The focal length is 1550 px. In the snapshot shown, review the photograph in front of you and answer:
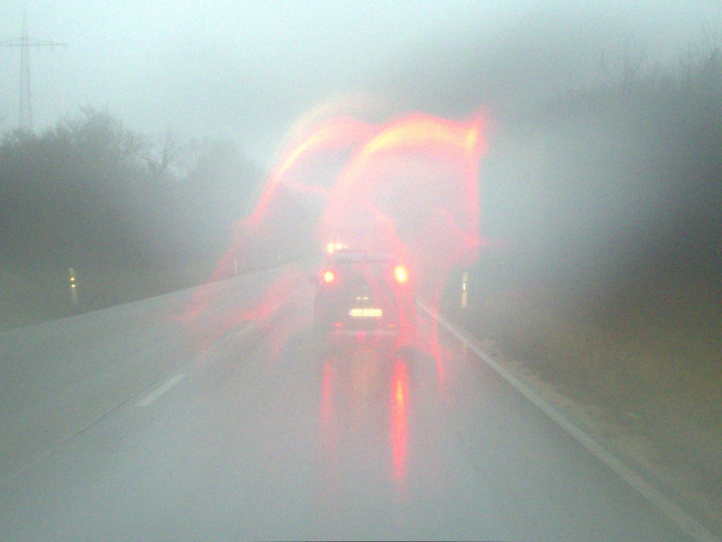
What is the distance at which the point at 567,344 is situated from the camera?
24171 millimetres

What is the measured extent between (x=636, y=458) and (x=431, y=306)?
12146 millimetres

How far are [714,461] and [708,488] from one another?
3.04ft

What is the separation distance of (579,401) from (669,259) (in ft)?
59.3

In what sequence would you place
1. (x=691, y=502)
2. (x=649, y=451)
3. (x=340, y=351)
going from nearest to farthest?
(x=691, y=502)
(x=649, y=451)
(x=340, y=351)

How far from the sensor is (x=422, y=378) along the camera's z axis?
2381cm

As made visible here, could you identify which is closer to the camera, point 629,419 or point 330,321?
point 629,419

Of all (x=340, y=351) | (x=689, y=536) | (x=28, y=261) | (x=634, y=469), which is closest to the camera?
(x=689, y=536)

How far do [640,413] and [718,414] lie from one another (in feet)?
2.35

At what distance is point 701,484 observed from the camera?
1031cm

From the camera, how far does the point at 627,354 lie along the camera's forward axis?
21.3 m

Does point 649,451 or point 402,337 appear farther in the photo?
point 402,337

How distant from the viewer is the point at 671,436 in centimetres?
1261

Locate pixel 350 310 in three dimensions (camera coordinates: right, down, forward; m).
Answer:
(-0.16, 0.61, 23.96)

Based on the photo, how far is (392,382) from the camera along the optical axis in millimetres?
23914

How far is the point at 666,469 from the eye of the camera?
11029 millimetres

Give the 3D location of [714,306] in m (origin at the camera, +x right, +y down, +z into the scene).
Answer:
(6.93, 0.69, 30.28)

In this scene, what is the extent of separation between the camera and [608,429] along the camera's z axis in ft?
44.2

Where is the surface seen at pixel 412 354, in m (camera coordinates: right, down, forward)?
(0.80, 1.28, 24.03)

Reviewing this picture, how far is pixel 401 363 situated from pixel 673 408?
10.1 m

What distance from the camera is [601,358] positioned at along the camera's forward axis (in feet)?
68.5

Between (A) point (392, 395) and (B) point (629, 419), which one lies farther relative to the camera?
(A) point (392, 395)

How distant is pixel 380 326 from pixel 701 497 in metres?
14.5
